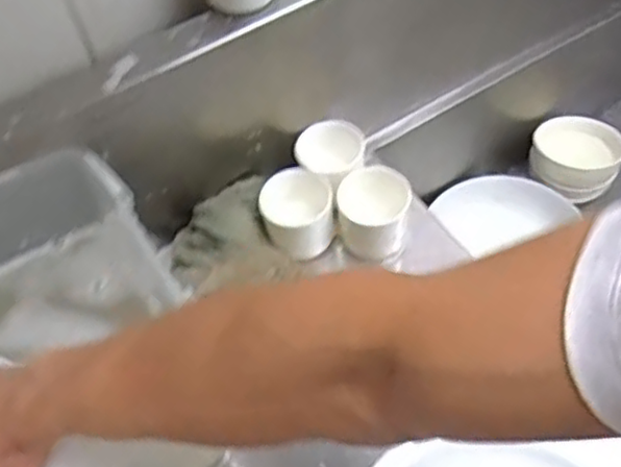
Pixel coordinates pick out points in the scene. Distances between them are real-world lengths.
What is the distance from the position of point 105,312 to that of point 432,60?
2.141ft

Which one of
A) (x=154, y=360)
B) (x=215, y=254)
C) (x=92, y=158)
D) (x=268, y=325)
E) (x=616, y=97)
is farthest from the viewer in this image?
(x=616, y=97)

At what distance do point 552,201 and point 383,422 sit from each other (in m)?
0.683

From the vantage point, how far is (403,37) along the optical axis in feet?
3.322

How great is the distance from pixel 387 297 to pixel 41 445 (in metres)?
0.257

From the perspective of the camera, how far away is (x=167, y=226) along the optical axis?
2.302 feet

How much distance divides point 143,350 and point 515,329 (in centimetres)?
19.1

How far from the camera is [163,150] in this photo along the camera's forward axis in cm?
68.9

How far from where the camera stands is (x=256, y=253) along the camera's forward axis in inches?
26.06

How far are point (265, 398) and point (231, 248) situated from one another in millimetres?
337

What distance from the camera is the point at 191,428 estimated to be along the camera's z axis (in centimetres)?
36.9

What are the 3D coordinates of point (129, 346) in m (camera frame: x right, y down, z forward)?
(-0.092, 0.057, 0.362)

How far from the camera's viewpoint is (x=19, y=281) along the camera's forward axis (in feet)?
1.817

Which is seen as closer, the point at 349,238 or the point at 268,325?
the point at 268,325

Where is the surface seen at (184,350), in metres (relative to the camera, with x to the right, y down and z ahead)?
(-0.061, 0.057, 0.347)

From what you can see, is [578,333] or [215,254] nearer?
[578,333]

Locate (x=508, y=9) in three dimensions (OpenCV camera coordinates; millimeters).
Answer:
(279, -315, 1000)

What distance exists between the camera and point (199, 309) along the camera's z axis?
1.106 ft

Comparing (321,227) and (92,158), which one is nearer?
(92,158)

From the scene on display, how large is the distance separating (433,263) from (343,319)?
0.421 meters

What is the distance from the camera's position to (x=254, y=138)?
0.665m

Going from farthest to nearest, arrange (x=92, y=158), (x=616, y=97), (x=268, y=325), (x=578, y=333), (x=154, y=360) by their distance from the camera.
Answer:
(x=616, y=97)
(x=92, y=158)
(x=154, y=360)
(x=268, y=325)
(x=578, y=333)

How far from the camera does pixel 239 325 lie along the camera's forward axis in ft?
1.076
